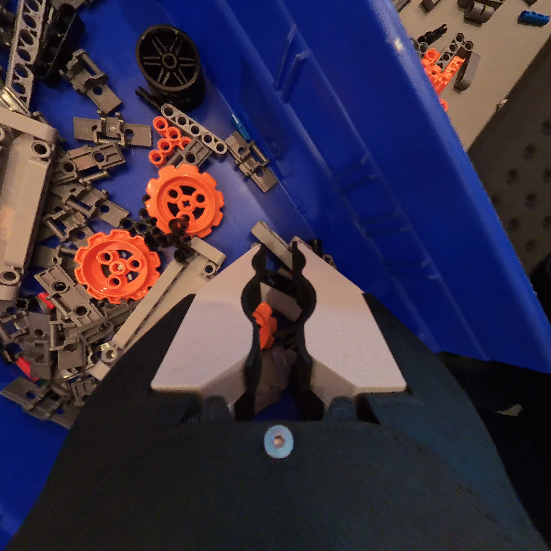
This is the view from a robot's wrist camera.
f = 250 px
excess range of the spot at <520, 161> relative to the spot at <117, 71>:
28 mm
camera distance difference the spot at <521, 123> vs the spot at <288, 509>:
120 mm
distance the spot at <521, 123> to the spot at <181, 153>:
224 mm
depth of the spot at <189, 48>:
125 mm
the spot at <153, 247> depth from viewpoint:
139 mm
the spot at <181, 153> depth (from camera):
136 mm
